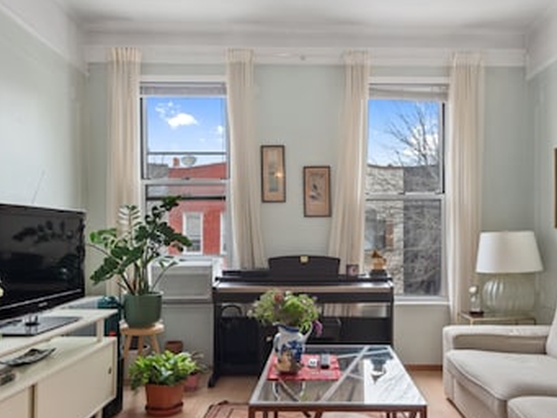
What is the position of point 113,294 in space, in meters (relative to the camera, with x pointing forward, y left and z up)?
(4.67, 1.38, -0.74)

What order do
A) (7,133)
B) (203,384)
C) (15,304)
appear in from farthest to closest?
(203,384) → (7,133) → (15,304)

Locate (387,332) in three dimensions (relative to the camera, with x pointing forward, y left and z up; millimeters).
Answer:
(4327, -909, -1019)

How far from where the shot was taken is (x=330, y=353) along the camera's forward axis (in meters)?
3.07

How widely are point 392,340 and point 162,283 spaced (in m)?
2.05

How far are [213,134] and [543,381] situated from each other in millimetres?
3380

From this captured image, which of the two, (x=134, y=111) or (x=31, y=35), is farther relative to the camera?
(x=134, y=111)

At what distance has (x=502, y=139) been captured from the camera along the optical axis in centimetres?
469

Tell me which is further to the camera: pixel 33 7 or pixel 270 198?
pixel 270 198

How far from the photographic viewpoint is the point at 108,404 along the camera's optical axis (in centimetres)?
350

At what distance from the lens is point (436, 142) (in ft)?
16.0

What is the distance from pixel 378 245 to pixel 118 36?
9.54ft

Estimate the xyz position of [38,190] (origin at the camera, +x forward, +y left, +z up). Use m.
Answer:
(4.01, 1.69, 0.12)

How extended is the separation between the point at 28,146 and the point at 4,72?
517 mm

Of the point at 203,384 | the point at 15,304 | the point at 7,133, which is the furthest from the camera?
the point at 203,384

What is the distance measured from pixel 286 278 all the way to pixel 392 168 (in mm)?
1421

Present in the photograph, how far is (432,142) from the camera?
487cm

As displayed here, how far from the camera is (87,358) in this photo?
320 cm

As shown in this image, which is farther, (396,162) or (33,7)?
(396,162)

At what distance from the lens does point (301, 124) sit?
4792 mm

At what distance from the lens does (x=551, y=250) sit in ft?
13.6

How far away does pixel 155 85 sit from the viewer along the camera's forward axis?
4.95 meters

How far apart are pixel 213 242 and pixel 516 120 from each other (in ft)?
9.62
